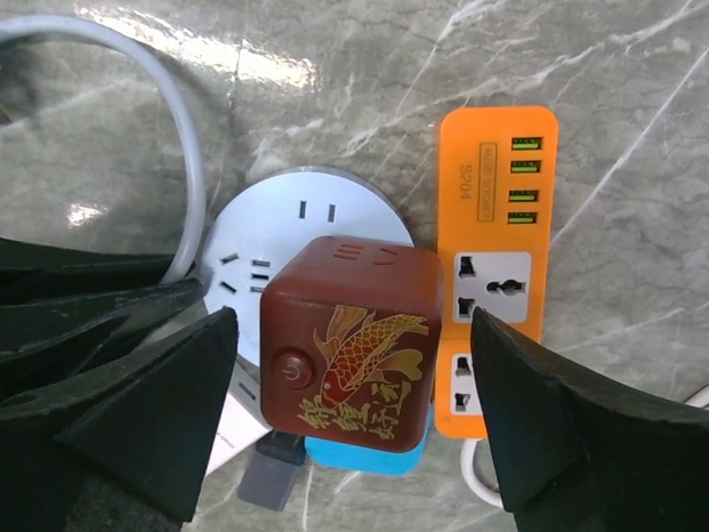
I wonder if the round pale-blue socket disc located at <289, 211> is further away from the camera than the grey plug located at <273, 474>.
No.
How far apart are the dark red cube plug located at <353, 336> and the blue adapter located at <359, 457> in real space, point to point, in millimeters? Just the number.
139
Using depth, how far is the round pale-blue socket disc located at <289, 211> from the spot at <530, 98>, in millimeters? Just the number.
125
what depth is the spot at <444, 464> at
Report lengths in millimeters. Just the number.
267
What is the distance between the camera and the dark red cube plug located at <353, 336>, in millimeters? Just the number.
135
